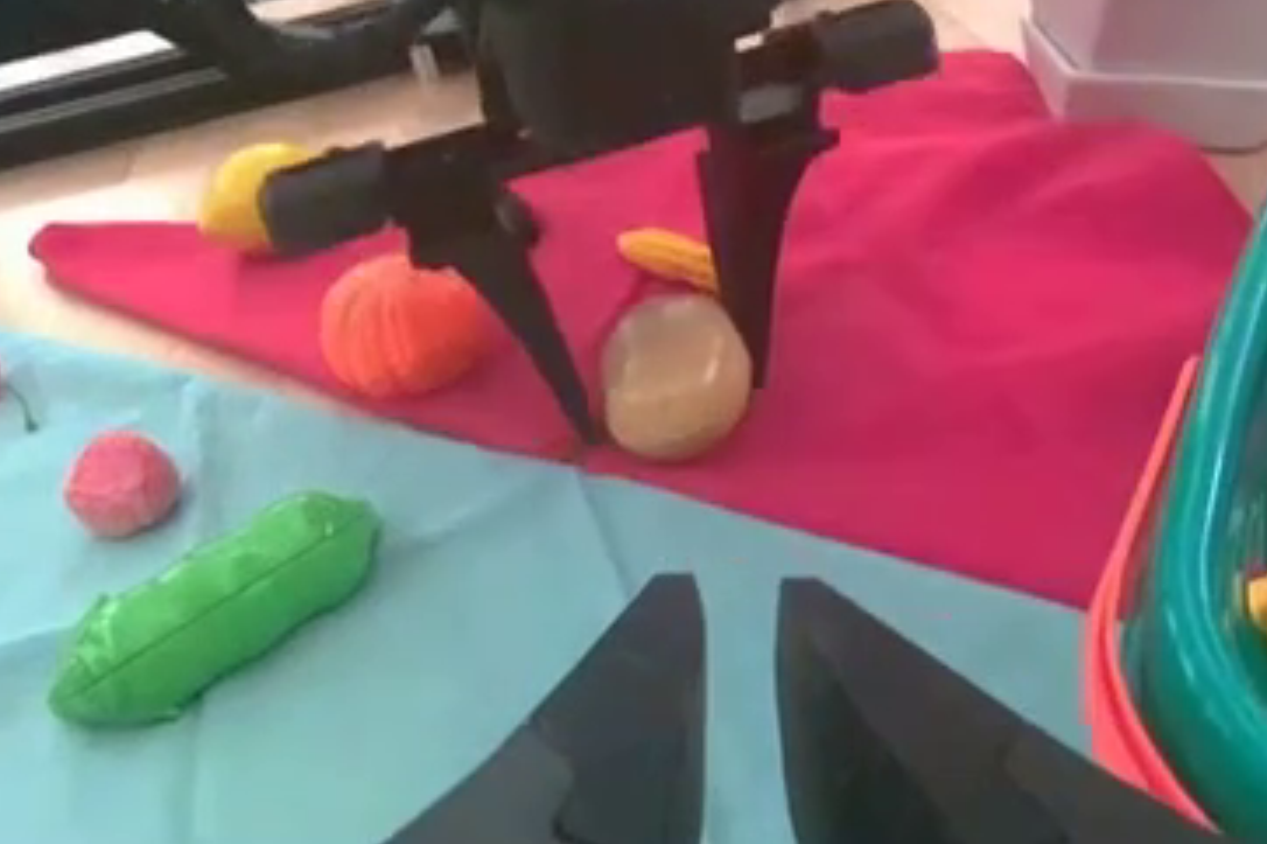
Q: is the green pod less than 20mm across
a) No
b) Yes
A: a
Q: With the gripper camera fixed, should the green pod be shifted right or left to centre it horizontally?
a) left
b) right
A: b
